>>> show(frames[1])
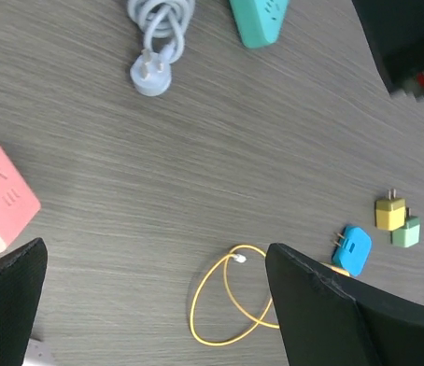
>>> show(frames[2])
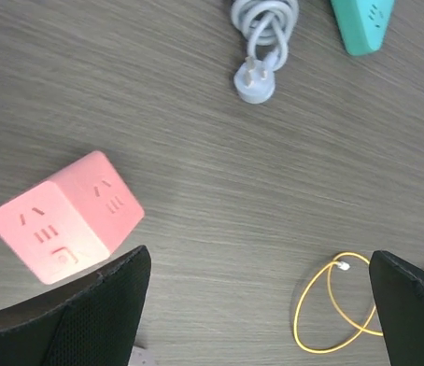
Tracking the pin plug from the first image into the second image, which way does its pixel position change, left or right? right
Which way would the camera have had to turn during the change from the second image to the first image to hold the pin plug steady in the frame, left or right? left
